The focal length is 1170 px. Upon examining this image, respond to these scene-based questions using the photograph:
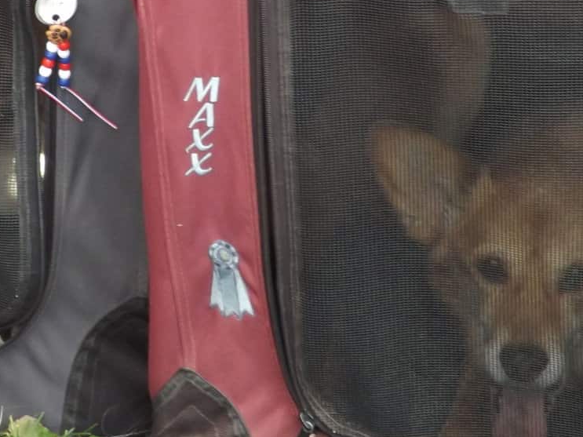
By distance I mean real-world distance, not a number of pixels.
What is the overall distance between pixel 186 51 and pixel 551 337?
52 cm

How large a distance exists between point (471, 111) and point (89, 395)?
2.13 feet

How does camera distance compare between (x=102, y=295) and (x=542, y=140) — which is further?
(x=102, y=295)

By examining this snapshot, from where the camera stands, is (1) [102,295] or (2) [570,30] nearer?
(2) [570,30]

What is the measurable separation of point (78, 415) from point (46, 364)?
83 millimetres

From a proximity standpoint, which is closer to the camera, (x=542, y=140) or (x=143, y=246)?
(x=542, y=140)

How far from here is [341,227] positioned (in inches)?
52.9

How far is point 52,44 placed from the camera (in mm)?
1393

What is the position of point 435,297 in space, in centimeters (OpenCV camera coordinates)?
(16, 9, 136)

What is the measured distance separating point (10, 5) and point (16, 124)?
0.15 metres

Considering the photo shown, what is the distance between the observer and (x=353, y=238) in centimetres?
135

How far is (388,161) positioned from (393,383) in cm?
27

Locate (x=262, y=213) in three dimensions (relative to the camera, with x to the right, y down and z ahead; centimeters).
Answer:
(-3, -1, 135)

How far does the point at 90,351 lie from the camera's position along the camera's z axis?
155 centimetres

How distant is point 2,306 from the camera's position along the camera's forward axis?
4.90 feet

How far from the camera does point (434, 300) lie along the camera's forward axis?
1.36 metres

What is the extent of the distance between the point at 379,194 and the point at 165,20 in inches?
12.2

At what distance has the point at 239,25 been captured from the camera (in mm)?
1281

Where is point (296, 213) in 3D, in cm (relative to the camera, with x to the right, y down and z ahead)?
(1, -1, 134)

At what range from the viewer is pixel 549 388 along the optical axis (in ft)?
4.52

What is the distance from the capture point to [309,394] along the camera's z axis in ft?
4.61
